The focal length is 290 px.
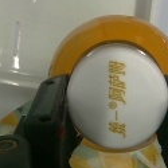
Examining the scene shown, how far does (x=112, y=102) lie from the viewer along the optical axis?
0.090 meters

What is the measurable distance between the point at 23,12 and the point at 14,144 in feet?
0.810

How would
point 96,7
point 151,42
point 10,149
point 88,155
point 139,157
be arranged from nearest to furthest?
point 10,149 → point 151,42 → point 88,155 → point 139,157 → point 96,7

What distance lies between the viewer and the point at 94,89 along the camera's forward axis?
0.091m

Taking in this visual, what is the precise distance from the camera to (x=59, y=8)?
0.295m

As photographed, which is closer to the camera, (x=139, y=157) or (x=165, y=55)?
(x=165, y=55)

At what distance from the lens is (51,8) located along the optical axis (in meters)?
0.296

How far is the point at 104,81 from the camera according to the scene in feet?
0.297

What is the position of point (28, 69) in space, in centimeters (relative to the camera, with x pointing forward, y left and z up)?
(30.4, 5.7, 1.5)

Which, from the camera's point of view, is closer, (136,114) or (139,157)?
(136,114)

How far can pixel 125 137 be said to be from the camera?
0.298 ft

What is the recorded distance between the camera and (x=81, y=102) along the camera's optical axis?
92 millimetres

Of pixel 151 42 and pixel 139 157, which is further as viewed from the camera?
pixel 139 157

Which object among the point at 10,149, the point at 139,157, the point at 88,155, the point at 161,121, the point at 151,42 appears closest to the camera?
the point at 10,149

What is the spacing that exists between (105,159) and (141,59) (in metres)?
0.161

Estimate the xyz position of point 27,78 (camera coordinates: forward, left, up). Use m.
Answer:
(0.297, 0.057, 0.005)

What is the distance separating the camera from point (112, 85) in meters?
0.090

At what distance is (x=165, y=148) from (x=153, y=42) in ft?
0.156

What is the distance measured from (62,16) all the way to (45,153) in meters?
0.236

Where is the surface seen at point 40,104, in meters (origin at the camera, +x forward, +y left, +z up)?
(0.086, 0.013, -0.006)

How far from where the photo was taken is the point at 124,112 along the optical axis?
3.55 inches

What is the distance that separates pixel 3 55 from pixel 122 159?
164 mm

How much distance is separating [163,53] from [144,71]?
0.039 metres
